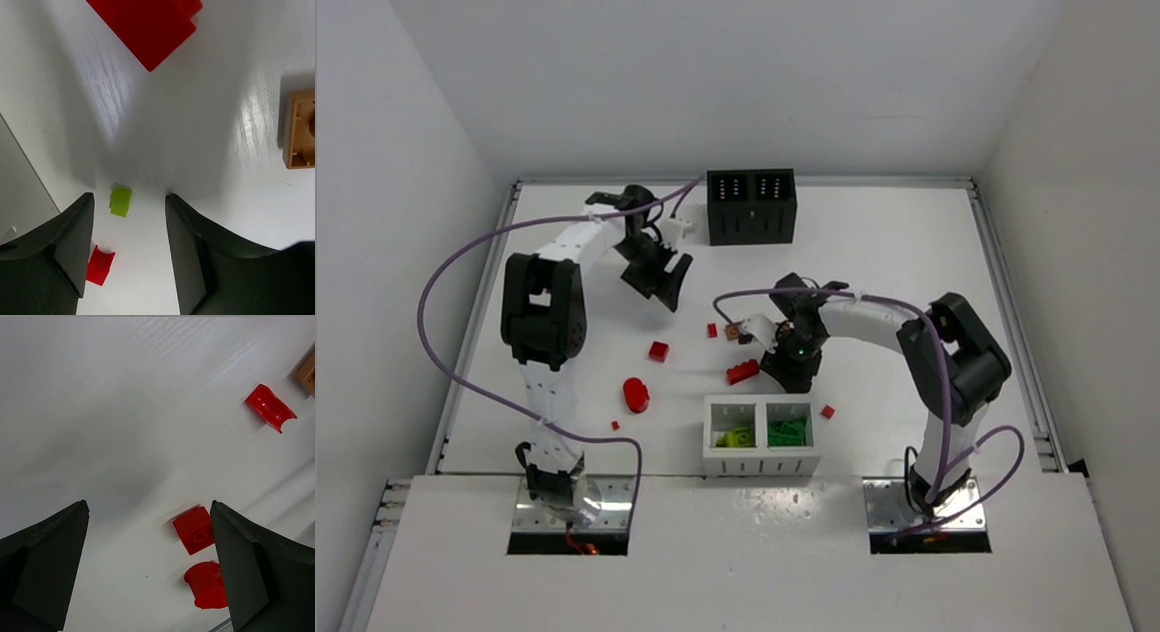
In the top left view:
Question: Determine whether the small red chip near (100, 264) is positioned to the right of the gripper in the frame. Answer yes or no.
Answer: no

